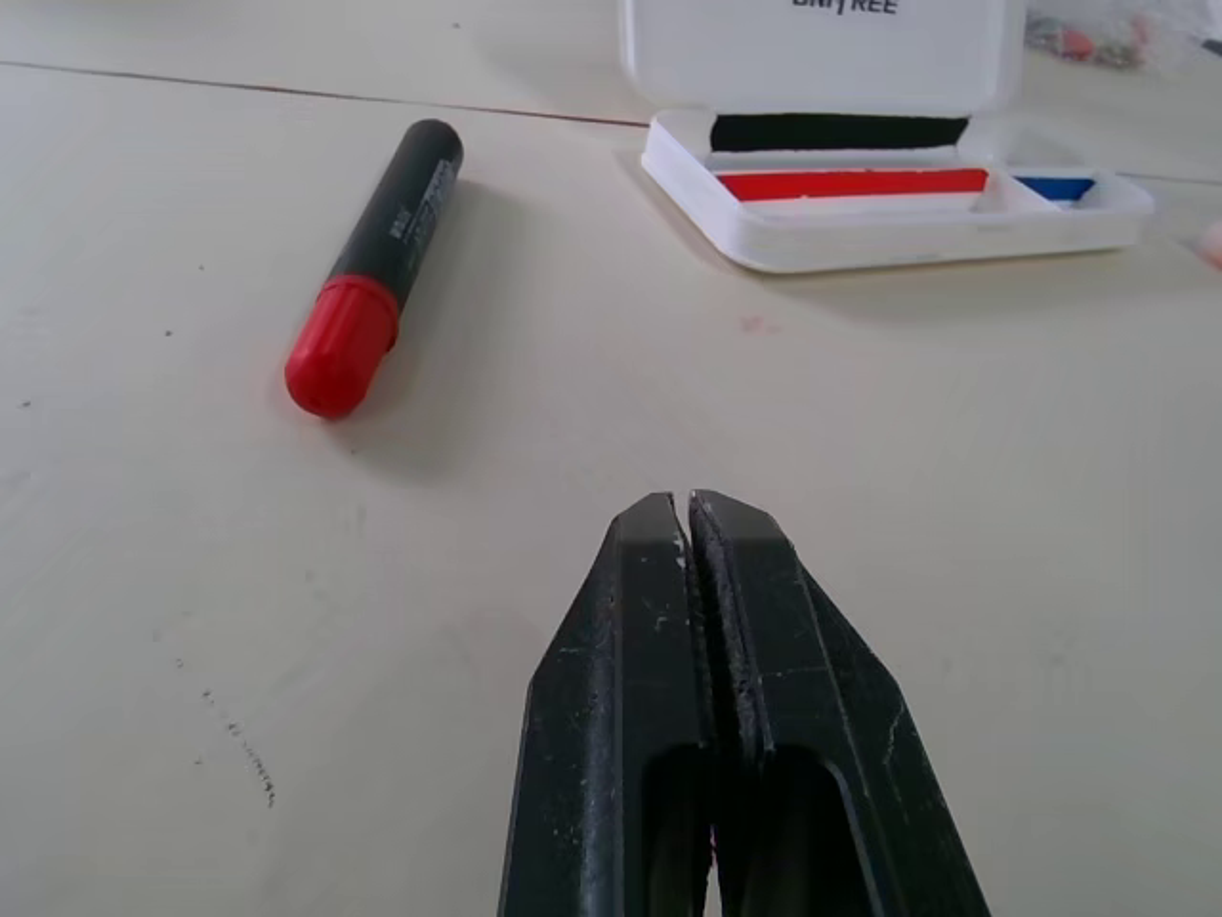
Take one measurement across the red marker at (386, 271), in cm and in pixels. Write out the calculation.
Physical span ≈ 1.7 cm
Endpoints: (341, 251), (412, 284)
Span in pixels = √((412 - 341)² + (284 - 251)²) = 78 px
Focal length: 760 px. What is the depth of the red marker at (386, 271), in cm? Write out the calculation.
Depth = focal length · physical span / span in pixels = 760 · 1.7 / 78 = 16.6 cm
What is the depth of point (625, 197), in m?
0.252
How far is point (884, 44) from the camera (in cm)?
30.5
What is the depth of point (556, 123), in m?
0.285
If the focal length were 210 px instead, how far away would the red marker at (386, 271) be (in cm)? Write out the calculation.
Depth = focal length · physical span / span in pixels = 210 · 1.7 / 78 = 4.6 cm
